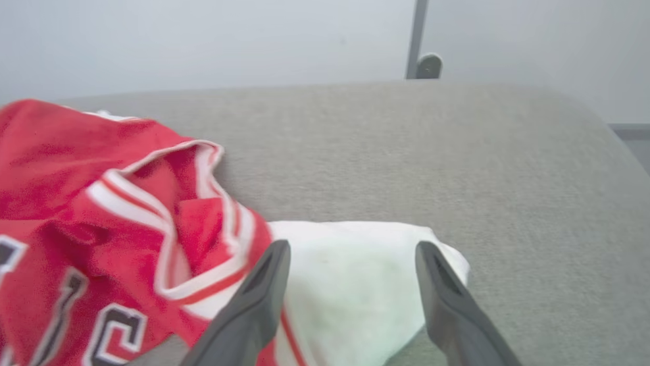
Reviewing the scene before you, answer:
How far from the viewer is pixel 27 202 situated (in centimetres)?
17.1

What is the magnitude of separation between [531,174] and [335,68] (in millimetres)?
350

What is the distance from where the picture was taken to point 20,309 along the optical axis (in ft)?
0.447

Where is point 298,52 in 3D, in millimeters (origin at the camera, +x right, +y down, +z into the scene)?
(-39, -192, 496)

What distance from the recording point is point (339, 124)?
0.298m

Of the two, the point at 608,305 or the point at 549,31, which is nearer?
the point at 608,305

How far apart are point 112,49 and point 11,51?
0.146 metres

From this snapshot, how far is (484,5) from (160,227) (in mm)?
554

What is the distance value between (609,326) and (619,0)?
1.882 feet

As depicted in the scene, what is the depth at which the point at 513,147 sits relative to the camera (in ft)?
0.893

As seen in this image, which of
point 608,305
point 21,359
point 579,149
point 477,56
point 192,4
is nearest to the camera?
point 21,359

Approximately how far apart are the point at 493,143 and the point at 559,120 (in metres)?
0.090

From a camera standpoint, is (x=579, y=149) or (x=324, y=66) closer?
(x=579, y=149)

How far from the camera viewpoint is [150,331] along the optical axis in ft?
0.567

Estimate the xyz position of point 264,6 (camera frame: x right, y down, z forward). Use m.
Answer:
(-0.080, -0.234, 0.447)

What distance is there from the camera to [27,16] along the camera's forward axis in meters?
0.448

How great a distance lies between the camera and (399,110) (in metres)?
0.311

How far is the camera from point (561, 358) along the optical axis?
15.8 cm

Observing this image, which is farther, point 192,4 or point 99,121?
point 192,4

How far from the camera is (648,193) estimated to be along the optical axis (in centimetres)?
23.1

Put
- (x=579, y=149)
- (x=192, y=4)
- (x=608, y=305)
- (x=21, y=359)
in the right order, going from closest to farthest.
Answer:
1. (x=21, y=359)
2. (x=608, y=305)
3. (x=579, y=149)
4. (x=192, y=4)

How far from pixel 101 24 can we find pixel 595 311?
609 mm

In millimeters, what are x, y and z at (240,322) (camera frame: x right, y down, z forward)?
(-20, 34, 79)
